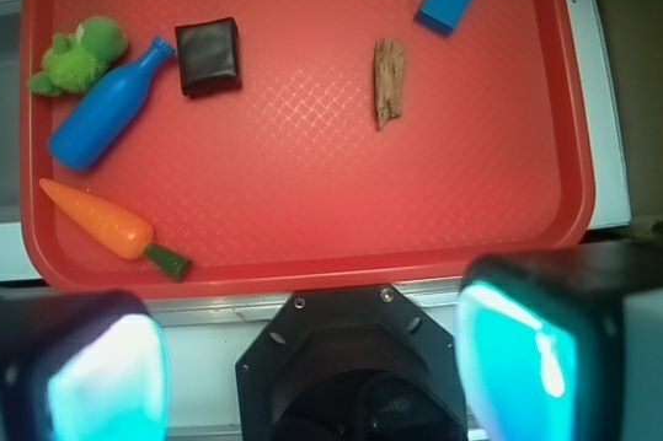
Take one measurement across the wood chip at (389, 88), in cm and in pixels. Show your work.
Real span ≈ 6.4 cm
Edge pixels: (389, 38), (389, 119)
Span in the image = 119 - 38 = 81 px
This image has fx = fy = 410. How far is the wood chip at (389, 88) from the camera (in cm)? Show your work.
Distance from the camera = focal length · real span / span in the image = 410 · 6.4 / 81 = 32.4 cm
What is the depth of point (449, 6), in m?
0.314
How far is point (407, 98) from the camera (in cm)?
31.7
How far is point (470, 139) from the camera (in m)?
0.314
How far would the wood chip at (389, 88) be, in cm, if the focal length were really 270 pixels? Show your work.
Distance from the camera = focal length · real span / span in the image = 270 · 6.4 / 81 = 21.3 cm
